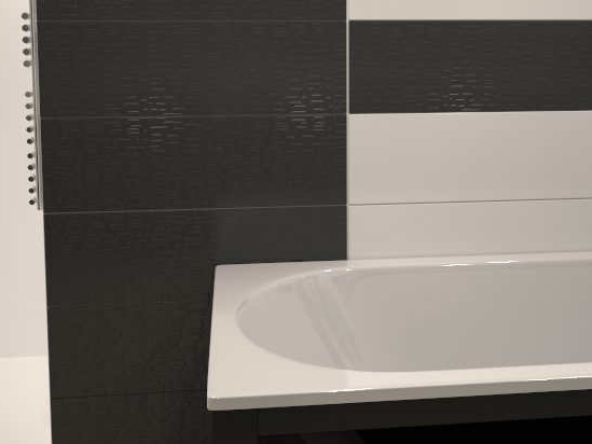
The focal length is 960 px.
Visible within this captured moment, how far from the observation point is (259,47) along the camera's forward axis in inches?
110

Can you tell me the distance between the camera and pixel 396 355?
2.90 m

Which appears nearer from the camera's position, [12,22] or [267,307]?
[267,307]

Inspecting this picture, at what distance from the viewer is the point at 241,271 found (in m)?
2.85

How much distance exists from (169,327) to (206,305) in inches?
5.0

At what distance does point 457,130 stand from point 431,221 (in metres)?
0.29

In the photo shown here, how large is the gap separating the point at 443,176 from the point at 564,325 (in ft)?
1.94

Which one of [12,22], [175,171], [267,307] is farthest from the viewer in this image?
[12,22]

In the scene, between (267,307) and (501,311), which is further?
(501,311)

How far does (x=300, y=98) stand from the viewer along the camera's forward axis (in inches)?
112

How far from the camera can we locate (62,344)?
295cm

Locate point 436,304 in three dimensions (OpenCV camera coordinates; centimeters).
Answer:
(42, 25, 290)

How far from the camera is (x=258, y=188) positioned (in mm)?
2891

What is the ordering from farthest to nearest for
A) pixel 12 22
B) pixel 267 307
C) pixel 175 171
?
pixel 12 22 > pixel 175 171 > pixel 267 307

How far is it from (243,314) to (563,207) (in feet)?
3.63

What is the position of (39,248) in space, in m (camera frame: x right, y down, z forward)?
(-1.06, 0.10, 4.09)

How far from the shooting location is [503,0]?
2815 mm

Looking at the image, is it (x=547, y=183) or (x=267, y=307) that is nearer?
(x=267, y=307)

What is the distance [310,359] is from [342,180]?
539 mm

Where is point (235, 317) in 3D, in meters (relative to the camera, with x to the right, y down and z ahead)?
(-0.15, 0.23, 2.44)

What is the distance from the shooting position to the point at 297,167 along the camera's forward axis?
2884 mm

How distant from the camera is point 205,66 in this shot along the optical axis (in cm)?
280

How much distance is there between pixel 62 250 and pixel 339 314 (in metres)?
0.83
